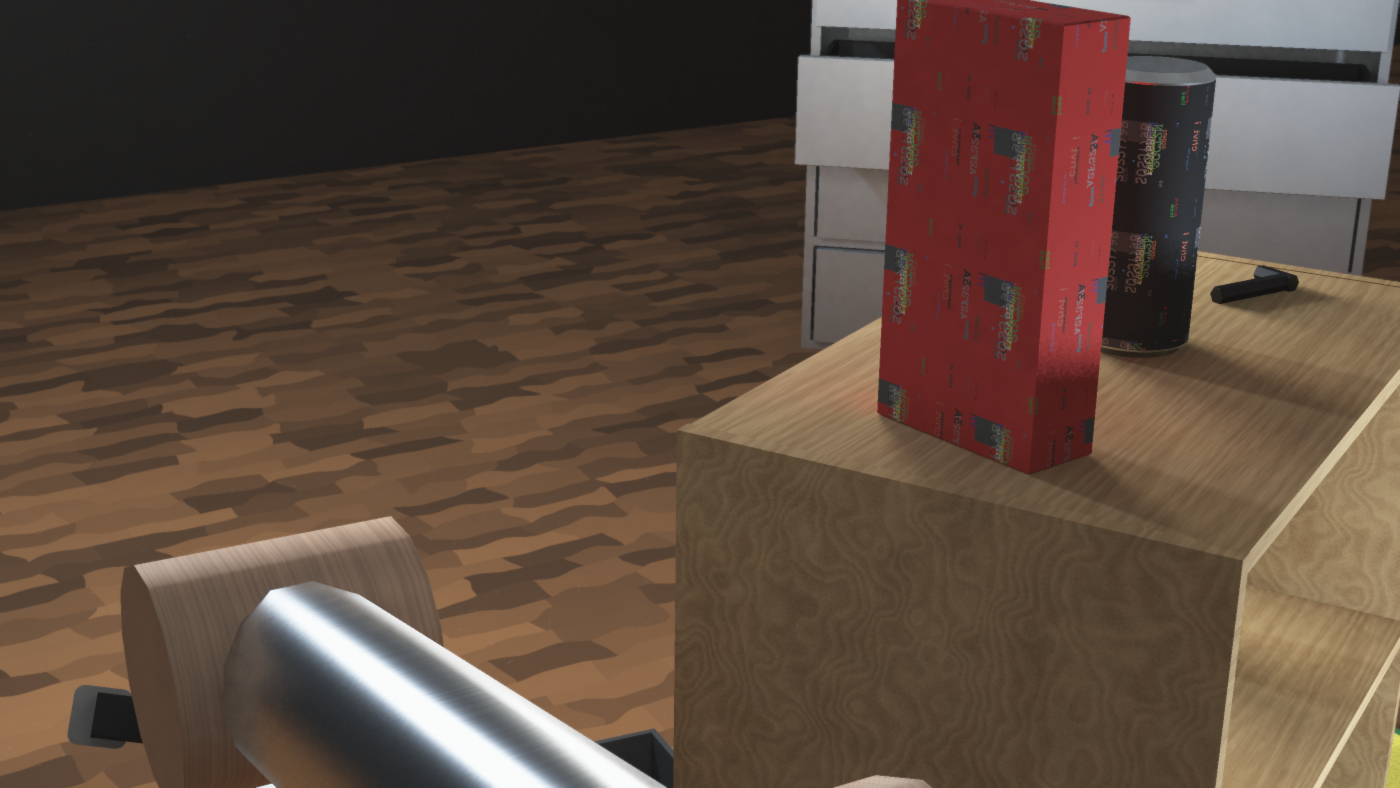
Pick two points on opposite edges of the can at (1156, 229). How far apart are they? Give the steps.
True span ≈ 13.8 cm
Endpoints: (1145, 357), (1172, 58)
Span in the image = √((1172 - 1145)² + (357 - 58)²) = 300 px
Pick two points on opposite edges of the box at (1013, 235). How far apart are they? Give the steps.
True span ≈ 9.4 cm
Endpoints: (886, 224), (1110, 244)
Span in the image = √((1110 - 886)² + (244 - 224)²) = 225 px
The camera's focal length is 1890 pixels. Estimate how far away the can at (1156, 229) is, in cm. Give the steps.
Distance = focal length × true span / span in the image = 1890 × 13.8 / 300 = 86.9 cm
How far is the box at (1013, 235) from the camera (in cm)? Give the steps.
Distance = focal length × true span / span in the image = 1890 × 9.4 / 225 = 79.0 cm
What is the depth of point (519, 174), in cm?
374.9
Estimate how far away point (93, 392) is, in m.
2.520
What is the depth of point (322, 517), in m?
2.139
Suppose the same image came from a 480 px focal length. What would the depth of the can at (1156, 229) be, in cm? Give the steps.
Distance = focal length × true span / span in the image = 480 × 13.8 / 300 = 22.1 cm
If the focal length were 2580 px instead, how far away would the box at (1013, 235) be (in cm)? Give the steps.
Distance = focal length × true span / span in the image = 2580 × 9.4 / 225 = 107.8 cm
